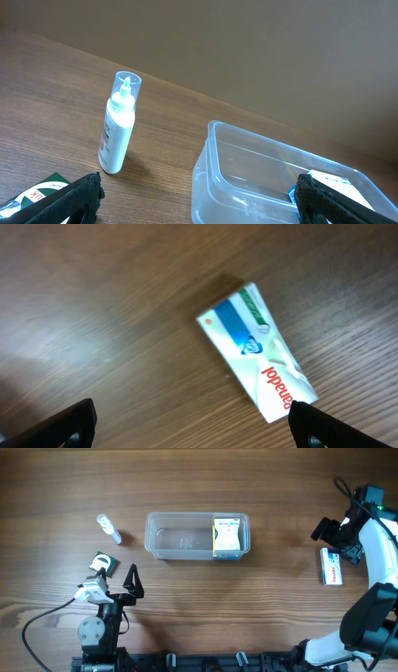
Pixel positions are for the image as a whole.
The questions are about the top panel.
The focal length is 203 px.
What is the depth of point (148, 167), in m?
0.318
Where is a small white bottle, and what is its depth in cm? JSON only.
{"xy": [117, 133], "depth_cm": 24.1}
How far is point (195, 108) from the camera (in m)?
0.542
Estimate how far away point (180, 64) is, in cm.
58.2
